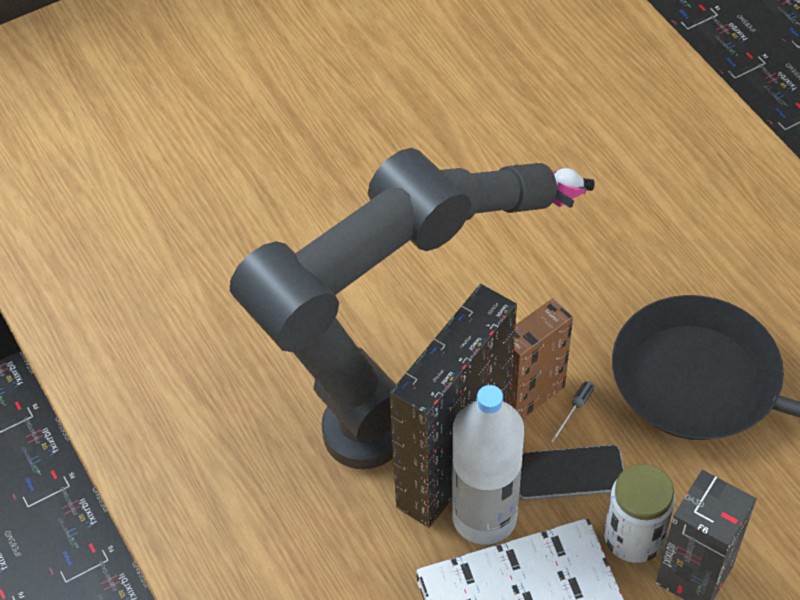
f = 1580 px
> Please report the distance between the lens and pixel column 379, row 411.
209 centimetres
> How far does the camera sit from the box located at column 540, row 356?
212 centimetres
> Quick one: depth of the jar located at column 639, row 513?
199 centimetres
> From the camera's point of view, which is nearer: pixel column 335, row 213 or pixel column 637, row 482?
Pixel column 637, row 482
